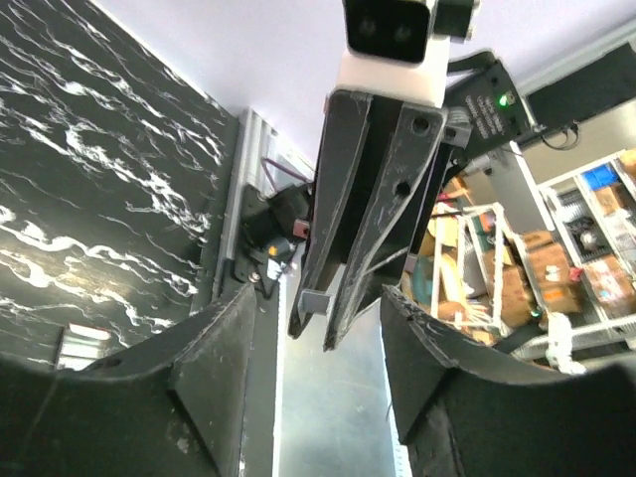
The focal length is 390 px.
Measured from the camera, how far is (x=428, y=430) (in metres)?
0.086

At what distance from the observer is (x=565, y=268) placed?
136.78 inches

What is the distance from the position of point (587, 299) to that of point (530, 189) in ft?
10.200

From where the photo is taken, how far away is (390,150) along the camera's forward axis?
7.43 inches

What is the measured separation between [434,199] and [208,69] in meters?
0.663

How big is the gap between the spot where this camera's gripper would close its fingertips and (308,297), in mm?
19

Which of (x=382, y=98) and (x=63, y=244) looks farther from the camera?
(x=63, y=244)

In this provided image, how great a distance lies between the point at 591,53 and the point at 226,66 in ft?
2.258

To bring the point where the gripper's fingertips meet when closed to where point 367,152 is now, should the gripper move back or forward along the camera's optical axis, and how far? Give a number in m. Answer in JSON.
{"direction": "forward", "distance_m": 0.059}

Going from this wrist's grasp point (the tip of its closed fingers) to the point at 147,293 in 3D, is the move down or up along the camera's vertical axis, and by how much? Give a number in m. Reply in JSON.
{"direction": "down", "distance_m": 0.044}

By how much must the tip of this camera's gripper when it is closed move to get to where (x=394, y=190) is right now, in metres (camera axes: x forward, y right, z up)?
(0.037, 0.038, 0.044)

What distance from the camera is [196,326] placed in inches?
3.88

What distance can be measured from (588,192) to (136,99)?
4.151 m

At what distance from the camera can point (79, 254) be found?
0.422m

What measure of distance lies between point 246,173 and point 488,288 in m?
3.108

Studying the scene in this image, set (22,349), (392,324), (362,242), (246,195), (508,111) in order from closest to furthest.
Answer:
(392,324) → (362,242) → (508,111) → (22,349) → (246,195)

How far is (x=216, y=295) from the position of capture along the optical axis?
0.558 m

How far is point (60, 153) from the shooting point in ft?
1.468

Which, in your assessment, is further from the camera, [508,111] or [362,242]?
[508,111]

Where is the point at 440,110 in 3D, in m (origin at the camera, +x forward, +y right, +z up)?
(0.187, 0.059, 0.064)

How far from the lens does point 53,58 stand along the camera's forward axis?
19.25 inches

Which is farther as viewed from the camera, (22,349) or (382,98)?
(22,349)

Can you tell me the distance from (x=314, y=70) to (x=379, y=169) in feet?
2.066

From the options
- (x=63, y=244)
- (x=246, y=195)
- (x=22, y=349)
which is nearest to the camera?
(x=22, y=349)

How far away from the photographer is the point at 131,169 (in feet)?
1.713

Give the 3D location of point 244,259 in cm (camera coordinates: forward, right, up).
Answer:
(61.8, -11.9, -2.8)

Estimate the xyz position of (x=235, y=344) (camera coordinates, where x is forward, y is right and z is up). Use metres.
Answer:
(0.121, -0.026, -0.032)
